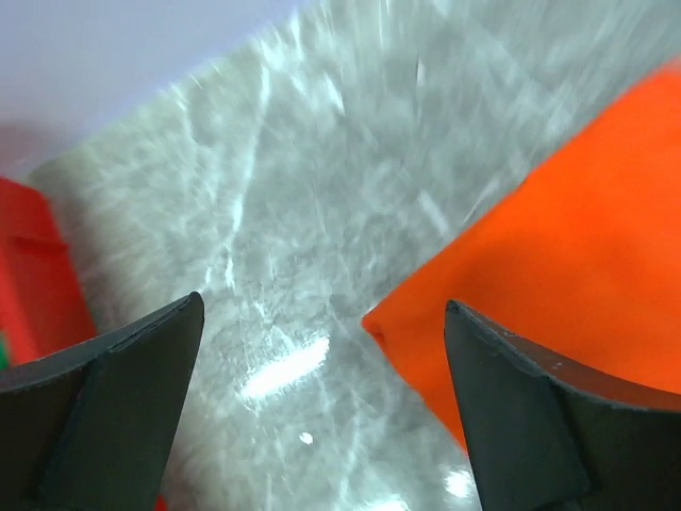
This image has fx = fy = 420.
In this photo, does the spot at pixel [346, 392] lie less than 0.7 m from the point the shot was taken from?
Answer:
yes
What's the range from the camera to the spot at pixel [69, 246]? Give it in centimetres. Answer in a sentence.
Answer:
Relative to the camera, the spot at pixel [69, 246] sits at a depth of 30.9 cm.
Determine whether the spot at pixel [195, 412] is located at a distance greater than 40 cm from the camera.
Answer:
no
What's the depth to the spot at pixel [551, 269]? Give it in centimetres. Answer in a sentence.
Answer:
Measured from the camera, the spot at pixel [551, 269] is 22.7 cm away.
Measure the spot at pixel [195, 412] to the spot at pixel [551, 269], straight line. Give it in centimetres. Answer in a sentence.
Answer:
The spot at pixel [195, 412] and the spot at pixel [551, 269] sit about 24.0 cm from each other.
